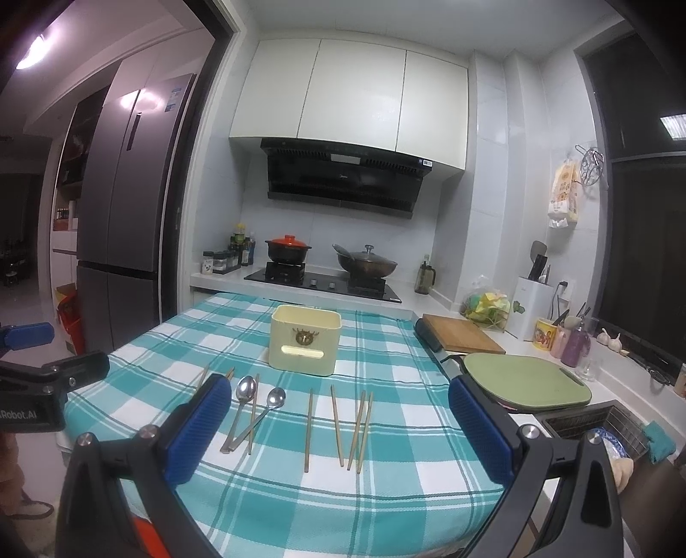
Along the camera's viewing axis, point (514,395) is 17.5 inches out.
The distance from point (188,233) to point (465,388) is 47.3 inches.
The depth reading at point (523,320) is 34.4 inches.
